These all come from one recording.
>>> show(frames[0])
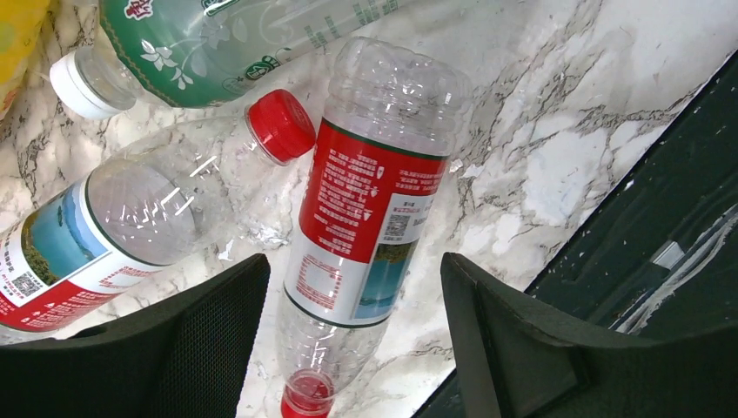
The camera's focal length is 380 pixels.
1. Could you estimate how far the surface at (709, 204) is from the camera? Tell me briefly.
Around 0.212 metres.
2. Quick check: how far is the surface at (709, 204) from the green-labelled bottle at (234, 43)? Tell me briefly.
0.261 metres
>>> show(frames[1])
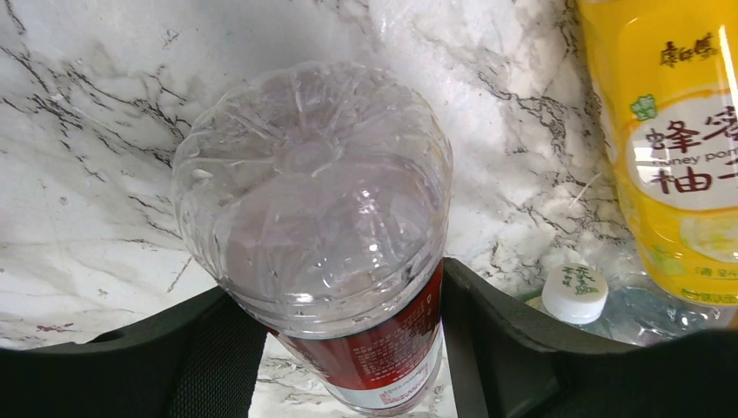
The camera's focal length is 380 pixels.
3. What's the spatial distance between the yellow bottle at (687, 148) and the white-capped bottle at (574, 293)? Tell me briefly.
About 0.092 metres.
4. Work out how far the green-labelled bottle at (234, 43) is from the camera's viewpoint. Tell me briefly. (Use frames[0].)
It's roughly 0.143 metres from the lens.
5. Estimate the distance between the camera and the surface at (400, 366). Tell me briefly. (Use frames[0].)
Approximately 0.267 metres.
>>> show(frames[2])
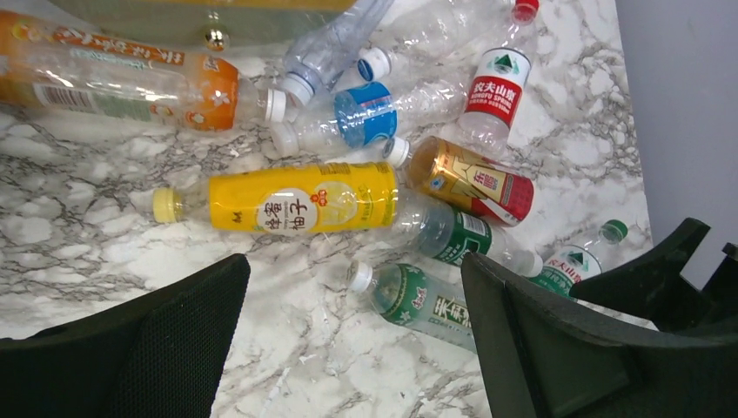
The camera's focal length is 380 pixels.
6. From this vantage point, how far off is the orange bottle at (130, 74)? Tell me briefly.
I'd say 0.283 metres.
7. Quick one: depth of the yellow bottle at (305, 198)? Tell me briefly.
It's about 0.336 metres away.
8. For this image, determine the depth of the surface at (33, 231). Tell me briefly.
The surface at (33, 231) sits about 0.307 metres away.
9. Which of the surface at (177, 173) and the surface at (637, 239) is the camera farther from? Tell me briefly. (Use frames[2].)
The surface at (637, 239), by depth.
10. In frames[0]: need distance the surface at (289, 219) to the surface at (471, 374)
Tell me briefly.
Estimated: 0.153 metres.
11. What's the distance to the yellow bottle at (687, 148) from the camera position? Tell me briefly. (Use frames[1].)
About 0.132 metres from the camera.
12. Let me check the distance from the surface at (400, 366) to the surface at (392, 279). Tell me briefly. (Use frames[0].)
I'd say 0.120 metres.
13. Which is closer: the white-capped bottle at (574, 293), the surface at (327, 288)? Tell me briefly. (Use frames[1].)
The surface at (327, 288) is closest.
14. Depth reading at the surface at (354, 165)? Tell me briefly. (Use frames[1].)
I'd say 0.094 metres.
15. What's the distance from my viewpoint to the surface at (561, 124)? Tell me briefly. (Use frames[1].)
Roughly 0.179 metres.
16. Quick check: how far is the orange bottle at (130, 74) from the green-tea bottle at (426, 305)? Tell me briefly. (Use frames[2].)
Looks like 0.326 metres.
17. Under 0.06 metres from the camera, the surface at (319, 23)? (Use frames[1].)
nope
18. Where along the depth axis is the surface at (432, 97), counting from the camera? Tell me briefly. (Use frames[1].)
It's about 0.155 metres away.
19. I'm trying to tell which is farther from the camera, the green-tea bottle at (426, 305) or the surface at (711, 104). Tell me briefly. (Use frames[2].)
The surface at (711, 104) is more distant.
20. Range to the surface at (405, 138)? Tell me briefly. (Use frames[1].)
It's about 0.100 metres away.
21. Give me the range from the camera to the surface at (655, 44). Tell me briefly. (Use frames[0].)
Around 0.187 metres.
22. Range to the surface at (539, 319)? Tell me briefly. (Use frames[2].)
Approximately 0.085 metres.
